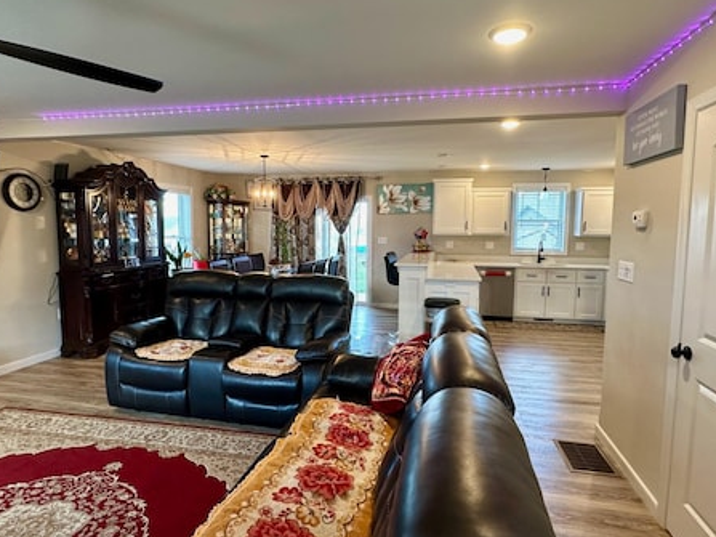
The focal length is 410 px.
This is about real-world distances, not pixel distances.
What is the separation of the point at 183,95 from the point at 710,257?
3.30 m

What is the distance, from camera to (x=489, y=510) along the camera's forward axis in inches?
28.9

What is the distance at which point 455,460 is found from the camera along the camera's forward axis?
0.90 metres

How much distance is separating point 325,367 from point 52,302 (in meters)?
3.60

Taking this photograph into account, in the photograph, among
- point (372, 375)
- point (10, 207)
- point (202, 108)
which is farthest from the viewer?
point (10, 207)

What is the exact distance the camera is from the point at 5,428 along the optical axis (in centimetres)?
303

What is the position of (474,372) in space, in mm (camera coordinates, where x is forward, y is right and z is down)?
(1520, 433, 382)

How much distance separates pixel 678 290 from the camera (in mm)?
1970

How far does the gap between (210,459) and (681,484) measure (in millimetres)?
2562

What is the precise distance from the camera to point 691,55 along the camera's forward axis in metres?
1.95

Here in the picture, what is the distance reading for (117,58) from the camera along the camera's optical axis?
2.35m

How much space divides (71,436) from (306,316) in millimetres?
1855

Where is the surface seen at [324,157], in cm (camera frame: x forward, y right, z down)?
(571, -46, -154)

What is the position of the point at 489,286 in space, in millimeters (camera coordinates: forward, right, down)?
(6648, 2135, 281)

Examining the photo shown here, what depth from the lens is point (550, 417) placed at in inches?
129

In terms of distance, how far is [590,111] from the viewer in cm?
274

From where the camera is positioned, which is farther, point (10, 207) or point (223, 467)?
point (10, 207)

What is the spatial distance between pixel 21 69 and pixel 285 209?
17.0 ft

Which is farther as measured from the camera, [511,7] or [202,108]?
[202,108]

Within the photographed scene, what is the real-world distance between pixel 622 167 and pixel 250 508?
9.39ft

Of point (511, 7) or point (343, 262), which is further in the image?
point (343, 262)

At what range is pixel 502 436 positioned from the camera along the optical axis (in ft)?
3.36

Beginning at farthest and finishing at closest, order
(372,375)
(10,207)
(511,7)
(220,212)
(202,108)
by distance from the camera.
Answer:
(220,212) > (10,207) > (202,108) > (372,375) > (511,7)
